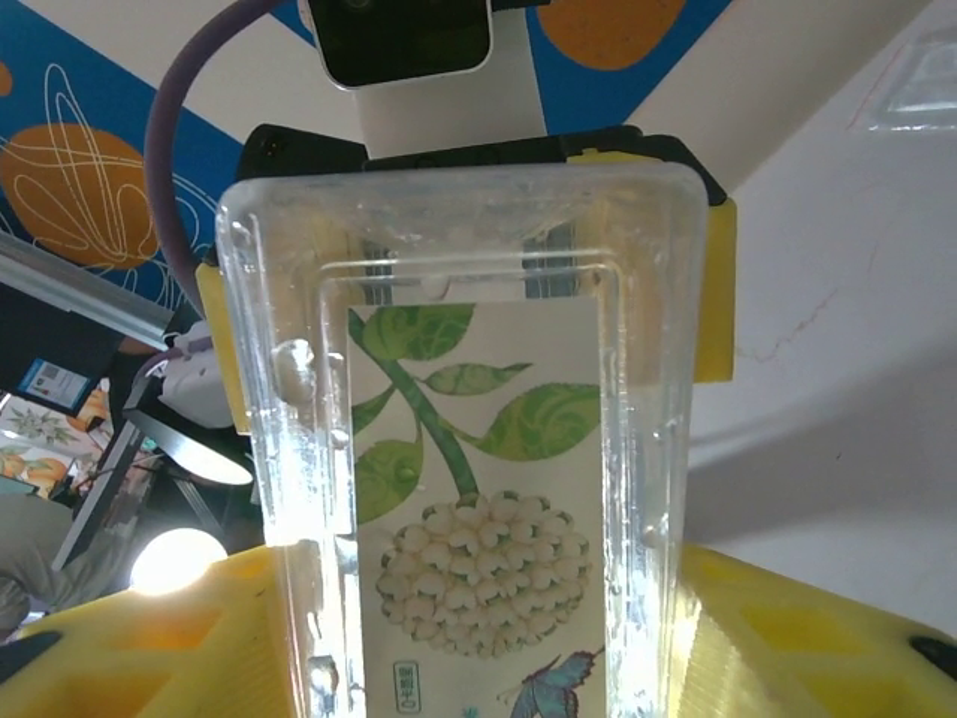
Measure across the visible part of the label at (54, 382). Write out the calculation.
Physical size ~ 4.9 cm
Edge pixels: (47, 401), (61, 366)
Size in pixels = sqrt((61 - 47)**2 + (401 - 366)**2) = 38 px
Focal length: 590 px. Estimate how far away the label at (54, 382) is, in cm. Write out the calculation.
Depth = focal length * physical size / size in pixels = 590 * 4.9 / 38 = 76.1 cm
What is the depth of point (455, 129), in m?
0.16
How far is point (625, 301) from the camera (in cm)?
7.1
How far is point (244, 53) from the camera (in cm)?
54.9
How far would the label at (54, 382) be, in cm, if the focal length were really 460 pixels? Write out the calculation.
Depth = focal length * physical size / size in pixels = 460 * 4.9 / 38 = 59.3 cm
